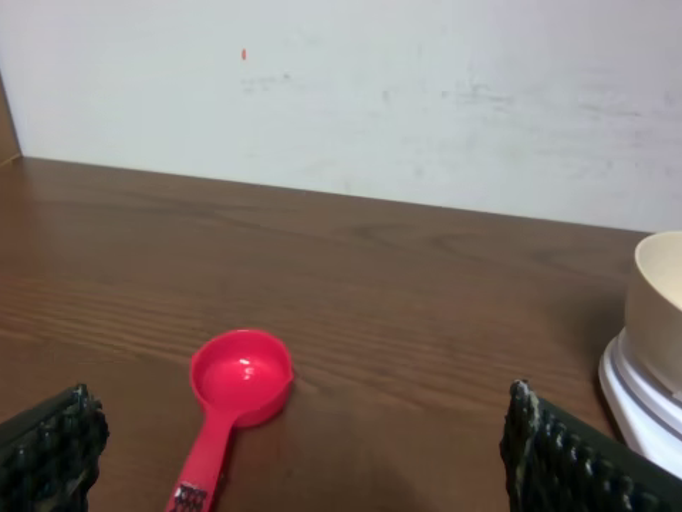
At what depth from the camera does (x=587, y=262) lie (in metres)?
0.511

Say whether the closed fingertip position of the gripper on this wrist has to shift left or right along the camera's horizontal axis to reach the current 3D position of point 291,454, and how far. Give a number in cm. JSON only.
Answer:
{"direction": "left", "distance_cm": 2.1}

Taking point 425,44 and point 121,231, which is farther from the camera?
point 425,44

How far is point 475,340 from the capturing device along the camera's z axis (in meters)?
0.376

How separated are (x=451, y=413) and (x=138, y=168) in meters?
0.545

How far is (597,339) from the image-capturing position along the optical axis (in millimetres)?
395

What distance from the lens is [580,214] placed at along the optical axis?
0.609 metres

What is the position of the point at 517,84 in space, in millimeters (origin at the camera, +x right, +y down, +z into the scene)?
(202, -196, 542)

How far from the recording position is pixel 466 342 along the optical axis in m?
0.373

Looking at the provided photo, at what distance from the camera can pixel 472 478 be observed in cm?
26.9

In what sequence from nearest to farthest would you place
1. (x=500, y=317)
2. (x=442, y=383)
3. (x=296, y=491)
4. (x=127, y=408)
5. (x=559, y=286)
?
(x=296, y=491)
(x=127, y=408)
(x=442, y=383)
(x=500, y=317)
(x=559, y=286)

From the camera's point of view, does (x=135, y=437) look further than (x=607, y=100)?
No

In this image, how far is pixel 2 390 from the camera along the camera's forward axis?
0.280 metres

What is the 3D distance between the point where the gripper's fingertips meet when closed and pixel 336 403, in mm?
219

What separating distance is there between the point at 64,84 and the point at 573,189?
678 mm

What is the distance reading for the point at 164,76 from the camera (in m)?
0.577

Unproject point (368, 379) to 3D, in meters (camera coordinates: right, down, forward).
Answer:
(0.019, 0.087, 0.327)

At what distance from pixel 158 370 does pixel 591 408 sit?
0.299m

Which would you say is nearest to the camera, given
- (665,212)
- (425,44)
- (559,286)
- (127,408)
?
(127,408)

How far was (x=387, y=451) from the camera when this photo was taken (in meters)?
0.278

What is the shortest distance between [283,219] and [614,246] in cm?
38.0

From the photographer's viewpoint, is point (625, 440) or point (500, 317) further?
point (500, 317)

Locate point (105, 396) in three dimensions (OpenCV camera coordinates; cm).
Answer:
(-15.2, 9.1, 28.7)

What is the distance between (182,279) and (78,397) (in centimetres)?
33.8

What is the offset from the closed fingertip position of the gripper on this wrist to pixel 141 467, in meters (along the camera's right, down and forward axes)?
(-0.104, 0.084, 0.154)

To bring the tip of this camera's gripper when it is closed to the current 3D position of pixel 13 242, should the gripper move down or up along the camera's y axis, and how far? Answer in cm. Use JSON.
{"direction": "up", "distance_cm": 4.7}

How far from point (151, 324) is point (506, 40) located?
18.60 inches
